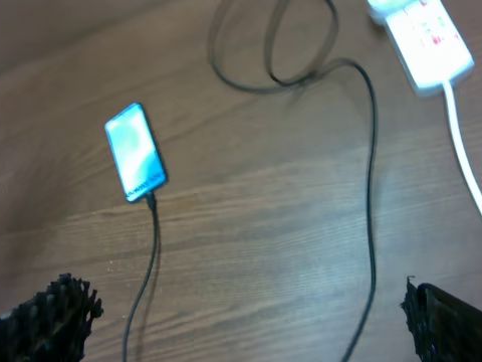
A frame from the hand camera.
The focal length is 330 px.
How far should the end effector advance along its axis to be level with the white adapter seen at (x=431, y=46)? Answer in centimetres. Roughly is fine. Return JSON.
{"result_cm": 33}
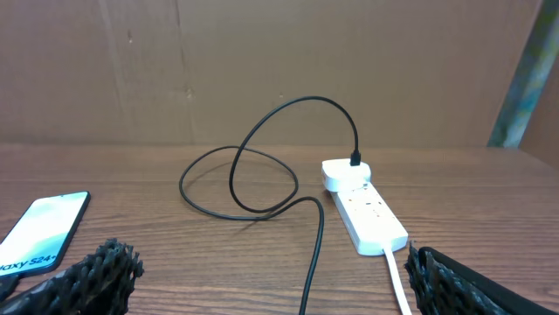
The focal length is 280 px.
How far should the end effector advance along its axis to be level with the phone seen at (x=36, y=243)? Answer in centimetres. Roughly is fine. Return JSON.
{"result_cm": 19}
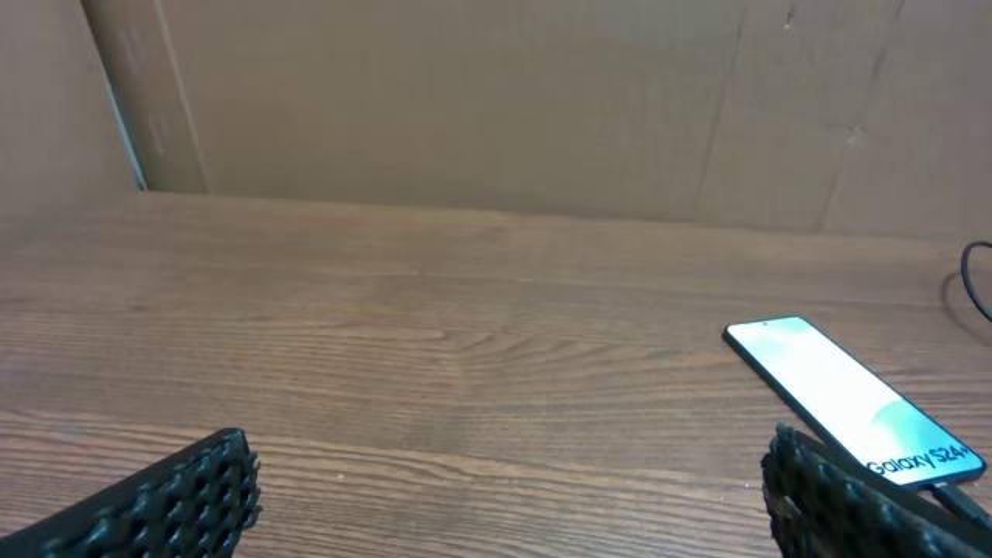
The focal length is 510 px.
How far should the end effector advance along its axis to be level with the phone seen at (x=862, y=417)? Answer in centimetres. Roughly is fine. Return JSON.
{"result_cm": 18}
